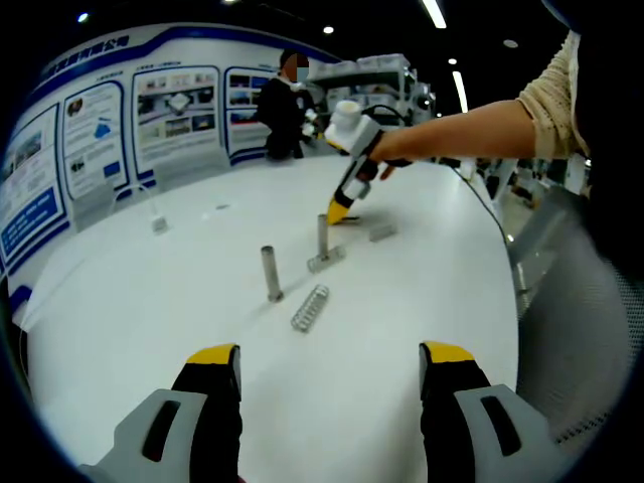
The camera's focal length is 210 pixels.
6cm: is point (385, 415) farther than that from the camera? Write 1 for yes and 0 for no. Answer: 1
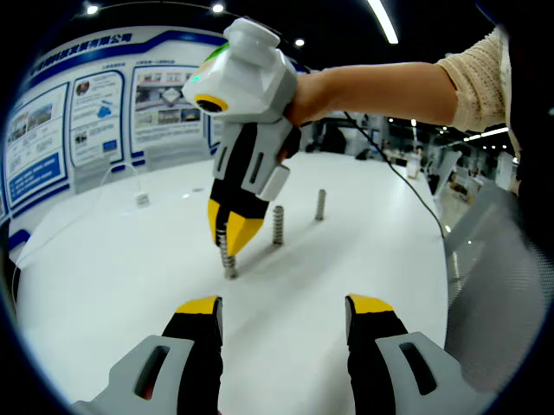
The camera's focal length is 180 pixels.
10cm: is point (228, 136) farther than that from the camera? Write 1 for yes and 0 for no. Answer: 1
